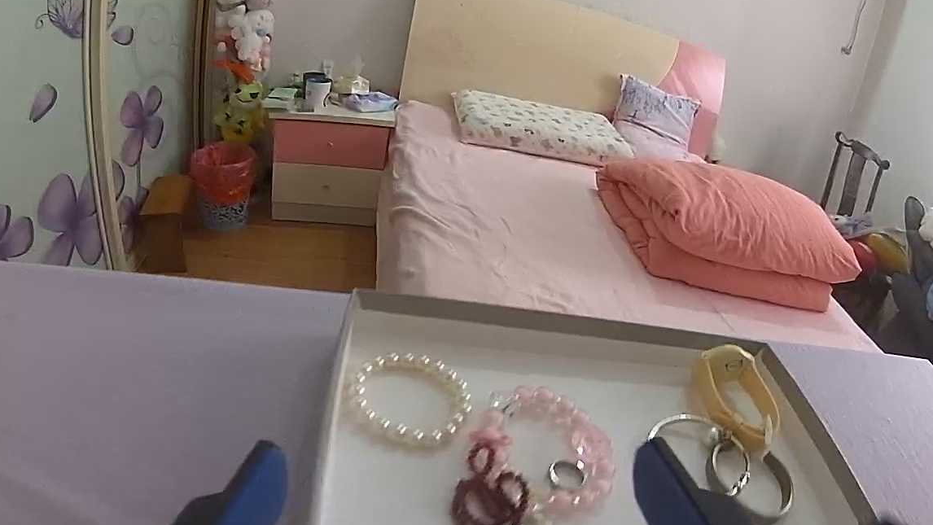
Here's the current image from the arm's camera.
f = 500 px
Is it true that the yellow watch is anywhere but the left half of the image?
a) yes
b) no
a
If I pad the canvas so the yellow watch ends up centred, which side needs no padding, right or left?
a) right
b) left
b
